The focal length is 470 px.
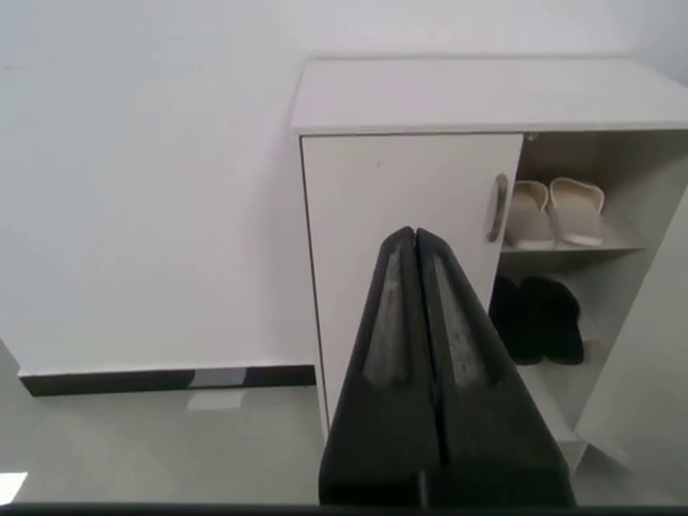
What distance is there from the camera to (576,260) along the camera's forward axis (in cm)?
89.6

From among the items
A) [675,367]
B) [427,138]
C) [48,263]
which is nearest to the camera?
[427,138]

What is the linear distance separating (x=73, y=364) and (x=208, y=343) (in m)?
0.320

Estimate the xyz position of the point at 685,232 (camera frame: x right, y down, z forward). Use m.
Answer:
(0.468, -0.035, 0.600)

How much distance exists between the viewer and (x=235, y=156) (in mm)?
821

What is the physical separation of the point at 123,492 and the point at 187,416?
0.195m

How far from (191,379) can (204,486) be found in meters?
0.260

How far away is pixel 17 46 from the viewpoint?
71.3 centimetres

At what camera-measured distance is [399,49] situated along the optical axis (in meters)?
0.723

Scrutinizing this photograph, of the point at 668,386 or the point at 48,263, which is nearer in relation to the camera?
the point at 668,386

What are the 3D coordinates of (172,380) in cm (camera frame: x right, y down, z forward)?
(-40.9, 29.5, 114.6)

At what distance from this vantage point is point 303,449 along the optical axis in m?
1.037

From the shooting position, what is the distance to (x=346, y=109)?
0.558 meters

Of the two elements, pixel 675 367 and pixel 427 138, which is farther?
pixel 675 367

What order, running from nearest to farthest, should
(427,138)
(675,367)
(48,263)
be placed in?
(427,138) → (675,367) → (48,263)

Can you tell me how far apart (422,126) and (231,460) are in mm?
837

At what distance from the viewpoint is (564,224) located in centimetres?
68.9

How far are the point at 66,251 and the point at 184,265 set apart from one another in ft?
0.709

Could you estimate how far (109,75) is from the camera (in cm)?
73.9

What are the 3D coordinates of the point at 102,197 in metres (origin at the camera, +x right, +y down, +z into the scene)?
(-0.429, -0.109, 0.862)

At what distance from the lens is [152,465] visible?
101.6 cm

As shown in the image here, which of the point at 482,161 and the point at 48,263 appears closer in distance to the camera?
the point at 482,161

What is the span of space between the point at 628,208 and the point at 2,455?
1.342 m
